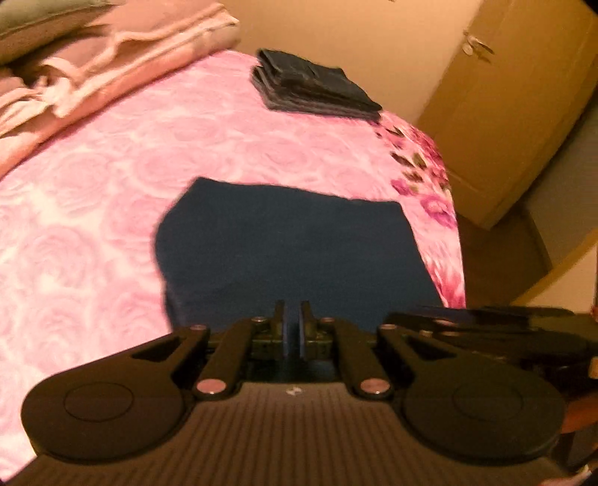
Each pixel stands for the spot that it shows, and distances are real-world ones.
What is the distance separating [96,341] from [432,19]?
5.876ft

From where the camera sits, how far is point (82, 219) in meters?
0.274

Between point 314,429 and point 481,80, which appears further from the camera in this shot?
point 481,80

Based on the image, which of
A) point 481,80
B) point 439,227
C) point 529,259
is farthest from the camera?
point 529,259

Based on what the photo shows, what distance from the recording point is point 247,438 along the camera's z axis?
1.68 inches

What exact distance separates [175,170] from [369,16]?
149.7cm

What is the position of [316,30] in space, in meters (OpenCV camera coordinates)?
(0.128, -1.207, 1.313)

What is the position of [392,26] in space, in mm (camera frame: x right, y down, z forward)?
(543, -1163, 1151)

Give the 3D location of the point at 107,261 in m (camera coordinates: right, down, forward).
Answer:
(-0.207, 0.029, 0.256)

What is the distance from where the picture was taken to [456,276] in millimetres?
391

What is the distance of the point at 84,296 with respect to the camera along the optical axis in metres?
0.222

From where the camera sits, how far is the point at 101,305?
22.4 cm

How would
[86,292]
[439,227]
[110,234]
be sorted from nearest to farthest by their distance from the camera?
[86,292] → [110,234] → [439,227]

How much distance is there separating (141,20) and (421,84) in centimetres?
144.8

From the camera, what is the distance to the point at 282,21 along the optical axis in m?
1.321

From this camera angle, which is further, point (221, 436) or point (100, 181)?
point (100, 181)

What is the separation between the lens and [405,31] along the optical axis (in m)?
1.143

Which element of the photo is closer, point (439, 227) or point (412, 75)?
point (439, 227)

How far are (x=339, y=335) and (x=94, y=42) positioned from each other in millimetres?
643

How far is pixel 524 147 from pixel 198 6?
1.766m

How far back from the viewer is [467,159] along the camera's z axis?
1.383 metres

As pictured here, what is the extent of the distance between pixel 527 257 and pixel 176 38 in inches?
104.28

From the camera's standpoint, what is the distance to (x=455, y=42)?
1060 millimetres
